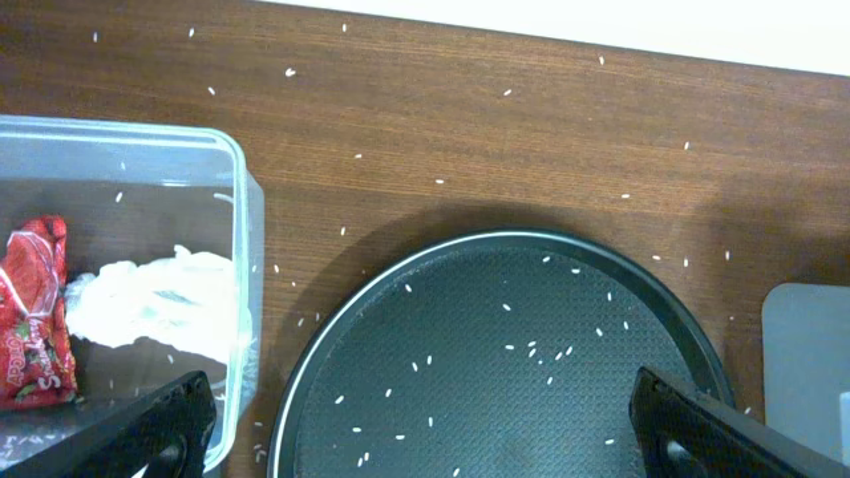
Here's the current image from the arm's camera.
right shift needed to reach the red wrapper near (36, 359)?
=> No.
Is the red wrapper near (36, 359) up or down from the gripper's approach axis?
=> Down.
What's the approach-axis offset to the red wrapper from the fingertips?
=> Roughly 155 millimeters.
